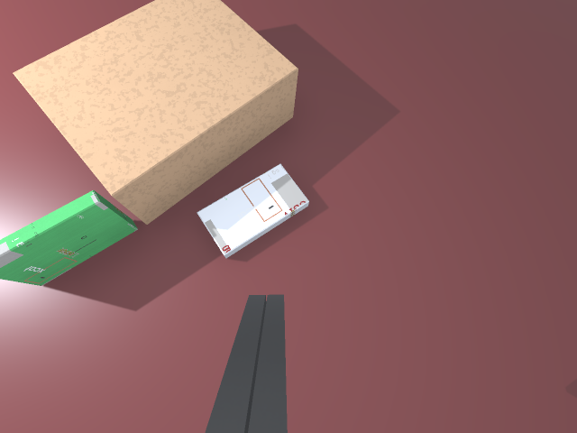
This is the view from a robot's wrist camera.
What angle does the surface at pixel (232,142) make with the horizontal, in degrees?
90 degrees

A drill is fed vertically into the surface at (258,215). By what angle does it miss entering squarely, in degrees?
0 degrees

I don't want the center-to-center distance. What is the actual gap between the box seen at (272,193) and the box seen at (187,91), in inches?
0.9 inches

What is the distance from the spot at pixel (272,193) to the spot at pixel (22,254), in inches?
6.7 inches

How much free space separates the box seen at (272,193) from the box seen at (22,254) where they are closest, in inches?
1.9 inches

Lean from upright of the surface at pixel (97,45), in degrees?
90 degrees

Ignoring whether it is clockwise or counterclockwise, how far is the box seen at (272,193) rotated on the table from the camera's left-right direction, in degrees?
35 degrees

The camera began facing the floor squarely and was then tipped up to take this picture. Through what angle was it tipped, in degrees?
20 degrees

